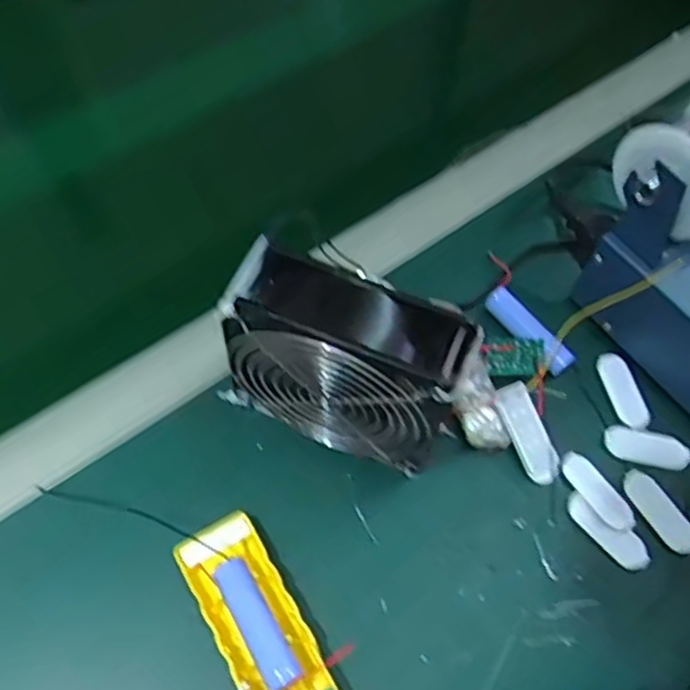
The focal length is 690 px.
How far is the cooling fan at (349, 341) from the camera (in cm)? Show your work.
Opposite edges: (218, 305), (451, 401)
Physical size ≈ 13.6 cm
Size in pixels = sqrt((451 - 218)^2 + (401 - 305)^2) = 252 px
Depth = focal length * physical size / size in pixels = 690 * 13.6 / 252 = 37.2 cm
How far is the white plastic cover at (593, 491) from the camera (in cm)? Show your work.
Opposite edges: (565, 456), (631, 529)
Physical size ≈ 5.9 cm
Size in pixels = sqrt((631 - 565)^2 + (529 - 456)^2) = 98 px
Depth = focal length * physical size / size in pixels = 690 * 5.9 / 98 = 41.5 cm
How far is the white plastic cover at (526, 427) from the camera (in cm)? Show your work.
Opposite edges: (505, 386), (550, 483)
Physical size ≈ 6.6 cm
Size in pixels = sqrt((550 - 505)^2 + (483 - 386)^2) = 107 px
Depth = focal length * physical size / size in pixels = 690 * 6.6 / 107 = 42.6 cm
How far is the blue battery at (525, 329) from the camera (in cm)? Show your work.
Opposite edges: (491, 294), (566, 368)
Physical size ≈ 7.0 cm
Size in pixels = sqrt((566 - 491)^2 + (368 - 294)^2) = 105 px
Depth = focal length * physical size / size in pixels = 690 * 7.0 / 105 = 46.0 cm
